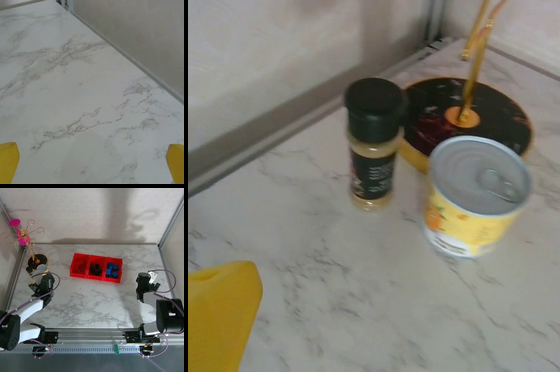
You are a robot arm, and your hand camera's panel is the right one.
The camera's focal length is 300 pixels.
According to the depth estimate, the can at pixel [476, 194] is twenty-one centimetres from the camera.
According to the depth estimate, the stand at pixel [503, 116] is thirty-three centimetres from the camera.
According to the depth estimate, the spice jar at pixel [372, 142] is twenty centimetres from the camera.
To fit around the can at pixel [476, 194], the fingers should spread seven centimetres.
